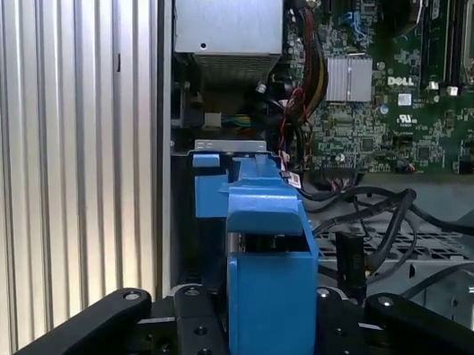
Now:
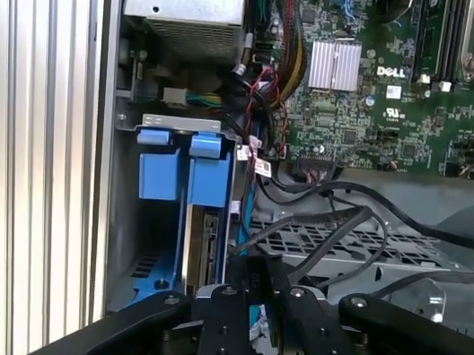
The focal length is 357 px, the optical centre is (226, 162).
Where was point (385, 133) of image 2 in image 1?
[400, 138]
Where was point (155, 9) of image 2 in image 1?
[203, 45]
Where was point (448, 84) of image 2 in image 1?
[455, 89]
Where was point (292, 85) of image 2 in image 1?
[316, 101]
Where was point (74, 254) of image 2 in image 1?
[112, 277]
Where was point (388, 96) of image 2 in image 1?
[399, 103]
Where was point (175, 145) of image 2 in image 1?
[223, 166]
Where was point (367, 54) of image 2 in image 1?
[377, 66]
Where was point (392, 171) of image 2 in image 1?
[410, 173]
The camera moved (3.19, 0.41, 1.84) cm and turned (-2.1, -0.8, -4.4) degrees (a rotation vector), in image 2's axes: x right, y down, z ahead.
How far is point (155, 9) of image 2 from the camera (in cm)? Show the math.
In image 1: (203, 45)
Lens distortion: small
Corrected for the turn = (203, 45) rotated by (2.1, 0.8, 4.4) degrees = (217, 29)
Disparity in x = 217 - 155 = 62 px
Pixels from centre = 217 - 226 = -9 px
Depth = (focal length · move right - pixels from centre · move ahead) / disparity = (357 · 3.19 - (-9) · 1.84) / 62 = (1138.83 - (-16.56)) / 62 = 1155.39 / 62 = 18.6 cm
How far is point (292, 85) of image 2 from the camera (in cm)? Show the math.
In image 1: (316, 101)
Lens distortion: small
Corrected for the turn = (316, 101) rotated by (2.1, 0.8, 4.4) degrees = (327, 95)
Disparity in x = 327 - 292 = 35 px
Pixels from centre = 327 - 226 = 101 px
Depth = (focal length · move right - pixels from centre · move ahead) / disparity = (357 · 3.19 - 101 · 1.84) / 35 = (1138.83 - 185.84) / 35 = 952.99 / 35 = 27.2 cm
